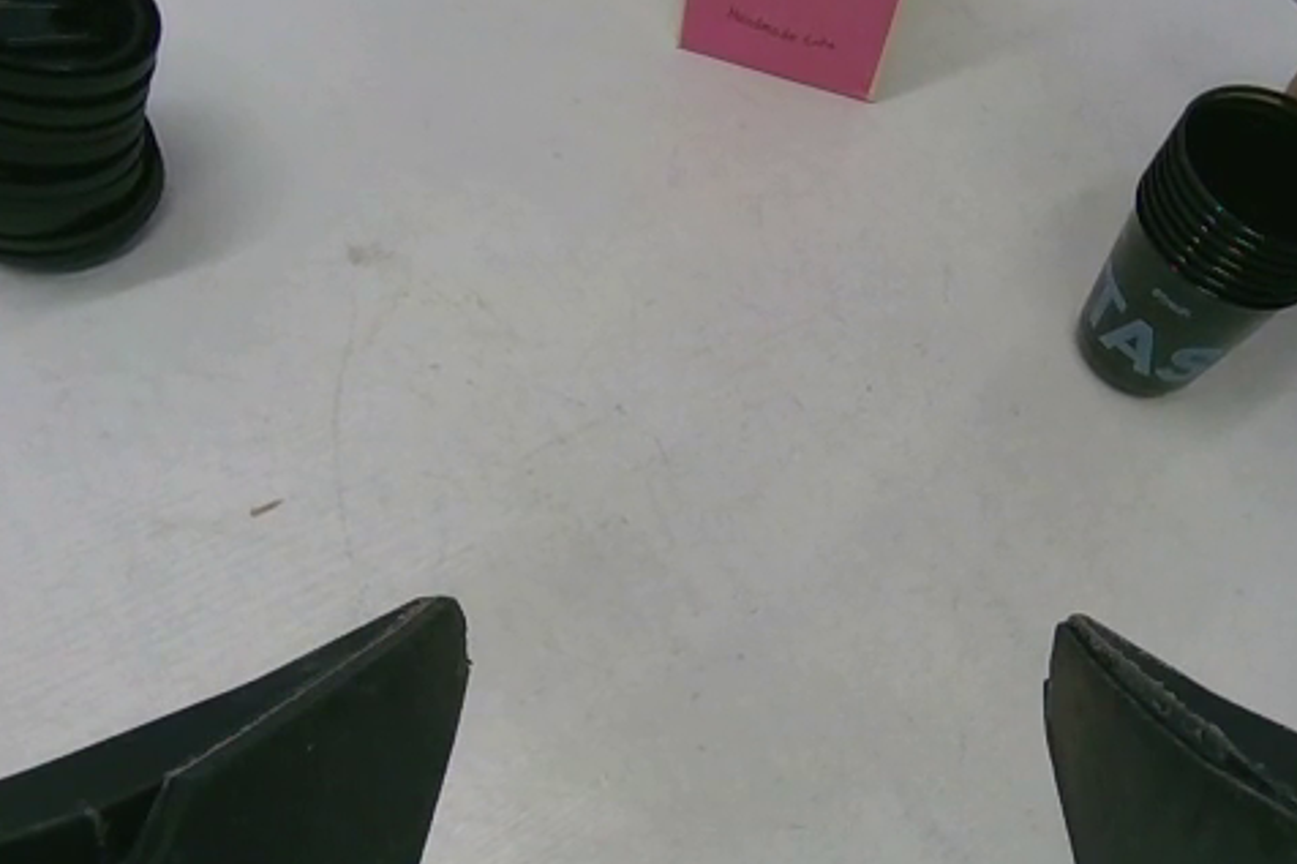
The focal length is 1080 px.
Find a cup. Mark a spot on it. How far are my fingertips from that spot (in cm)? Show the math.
Where the fingertips would meet: at (751, 632), depth ≈ 14.9 cm
Cup: at (1219, 222), depth ≈ 41.9 cm
Ahead = object depth − fingertip depth = 41.9 − 14.9 = 27.0 cm
Right of the fingertips ≈ 17.5 cm
Down from the fingertips ≈ -13.0 cm
Total distance = √(ahead² + right² + down²) = √(27.0² + 17.5² + (-13.0)²) = 34.7 cm
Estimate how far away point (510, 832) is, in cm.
38.0
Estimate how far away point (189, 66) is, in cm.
50.1
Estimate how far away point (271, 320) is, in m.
0.451
